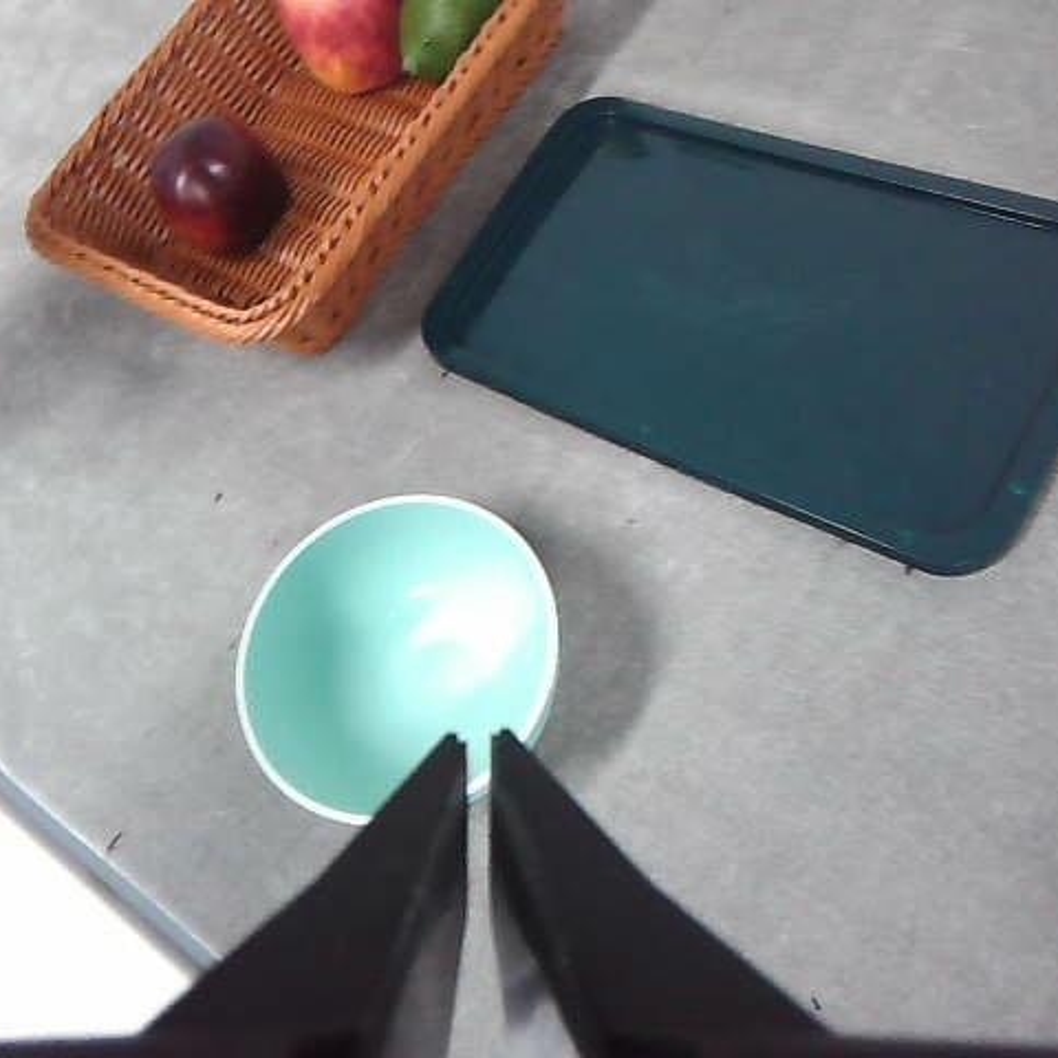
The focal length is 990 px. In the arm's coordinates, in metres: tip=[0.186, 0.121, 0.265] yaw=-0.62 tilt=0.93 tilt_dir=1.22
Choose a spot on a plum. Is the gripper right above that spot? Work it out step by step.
Plum: pixel (219, 181)
Going straight down, the gripper lands at: (724, 970)
Error right in the picture ≈ -0.193 m
Error up in the picture ≈ 0.350 m
Picture right, in the arm's axes = (cos(yaw), sin(yaw)) = (cos(-0.62), sin(-0.62)) = (0.814, -0.581)
Picture up, in the arm's axes = (-sin(yaw), cos(yaw)) = (0.581, 0.814)
Move = error right × picture right + error up × picture up = -0.193 × (0.814, -0.581) + 0.350 × (0.581, 0.814) = (0.046, 0.397) m
New position = tip + move = (0.186, 0.121) + (0.046, 0.397) = (0.232, 0.518) m
Distance to move = √(0.046² + 0.397²) = 0.400 m
Lined up (within 0.02 m)? 0.400 ≥ 0.02, so no
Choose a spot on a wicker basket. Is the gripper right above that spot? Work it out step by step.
Wicker basket: pixel (311, 289)
Going straight down, the gripper lands at: (724, 970)
Error right in the picture ≈ -0.134 m
Error up in the picture ≈ 0.263 m
Picture right, in the arm's axes = (cos(yaw), sin(yaw)) = (cos(-0.62), sin(-0.62)) = (0.814, -0.581)
Picture up, in the arm's axes = (-sin(yaw), cos(yaw)) = (0.581, 0.814)
Move = error right × picture right + error up × picture up = -0.134 × (0.814, -0.581) + 0.263 × (0.581, 0.814) = (0.044, 0.292) m
New position = tip + move = (0.186, 0.121) + (0.044, 0.292) = (0.230, 0.413) m
Distance to move = √(0.044² + 0.292²) = 0.295 m
Lined up (within 0.02 m)? 0.295 ≥ 0.02, so no
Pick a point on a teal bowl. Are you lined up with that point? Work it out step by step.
Teal bowl: pixel (397, 651)
Going straight down, the gripper lands at: (724, 970)
Error right in the picture ≈ -0.115 m
Error up in the picture ≈ 0.120 m
Picture right, in the arm's axes = (cos(yaw), sin(yaw)) = (cos(-0.62), sin(-0.62)) = (0.814, -0.581)
Picture up, in the arm's axes = (-sin(yaw), cos(yaw)) = (0.581, 0.814)
Move = error right × picture right + error up × picture up = -0.115 × (0.814, -0.581) + 0.120 × (0.581, 0.814) = (-0.024, 0.164) m
New position = tip + move = (0.186, 0.121) + (-0.024, 0.164) = (0.162, 0.285) m
Distance to move = √((-0.024)² + 0.164²) = 0.166 m
Lined up (within 0.02 m)? 0.166 ≥ 0.02, so no
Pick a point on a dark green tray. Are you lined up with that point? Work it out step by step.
Dark green tray: pixel (787, 320)
Going straight down, the gripper lands at: (724, 970)
Error right in the picture ≈ 0.055 m
Error up in the picture ≈ 0.245 m
Picture right, in the arm's axes = (cos(yaw), sin(yaw)) = (cos(-0.62), sin(-0.62)) = (0.814, -0.581)
Picture up, in the arm's axes = (-sin(yaw), cos(yaw)) = (0.581, 0.814)
Move = error right × picture right + error up × picture up = 0.055 × (0.814, -0.581) + 0.245 × (0.581, 0.814) = (0.187, 0.167) m
New position = tip + move = (0.186, 0.121) + (0.187, 0.167) = (0.373, 0.288) m
Distance to move = √(0.187² + 0.167²) = 0.251 m
Lined up (within 0.02 m)? 0.251 ≥ 0.02, so no
